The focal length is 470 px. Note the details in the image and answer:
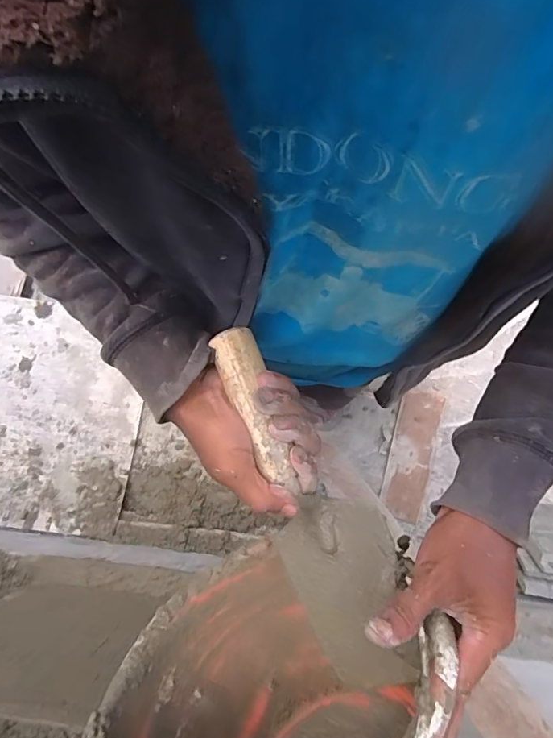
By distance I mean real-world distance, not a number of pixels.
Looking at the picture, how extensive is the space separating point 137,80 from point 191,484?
47.50 inches

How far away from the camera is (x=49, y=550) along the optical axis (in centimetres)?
108.8

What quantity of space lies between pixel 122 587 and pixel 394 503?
671mm

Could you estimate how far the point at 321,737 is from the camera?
42.8 cm

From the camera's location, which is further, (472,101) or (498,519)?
(498,519)

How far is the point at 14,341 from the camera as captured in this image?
130.4 cm

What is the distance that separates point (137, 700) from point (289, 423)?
241 mm

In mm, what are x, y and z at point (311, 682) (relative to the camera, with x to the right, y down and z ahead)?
(34, 303, 463)

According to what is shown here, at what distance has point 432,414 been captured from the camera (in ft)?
4.134

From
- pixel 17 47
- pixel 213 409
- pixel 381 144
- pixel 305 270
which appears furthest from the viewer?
pixel 213 409

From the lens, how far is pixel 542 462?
30.9 centimetres

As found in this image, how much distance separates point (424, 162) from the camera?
0.635 ft

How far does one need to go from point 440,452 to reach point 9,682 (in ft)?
3.329

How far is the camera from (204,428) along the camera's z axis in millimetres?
334

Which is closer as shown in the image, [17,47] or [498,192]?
[17,47]

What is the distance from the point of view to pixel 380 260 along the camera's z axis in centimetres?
26.0

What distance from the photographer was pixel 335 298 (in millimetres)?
304

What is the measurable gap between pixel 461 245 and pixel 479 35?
0.341 feet

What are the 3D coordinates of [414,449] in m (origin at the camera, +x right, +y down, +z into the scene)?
(0.365, 0.211, 1.243)

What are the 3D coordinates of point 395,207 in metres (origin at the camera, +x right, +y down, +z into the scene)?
(0.056, -0.076, 0.219)

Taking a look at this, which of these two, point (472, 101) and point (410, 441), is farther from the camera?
point (410, 441)

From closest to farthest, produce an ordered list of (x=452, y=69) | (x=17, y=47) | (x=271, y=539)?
(x=17, y=47)
(x=452, y=69)
(x=271, y=539)

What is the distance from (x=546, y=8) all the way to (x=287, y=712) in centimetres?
53.5
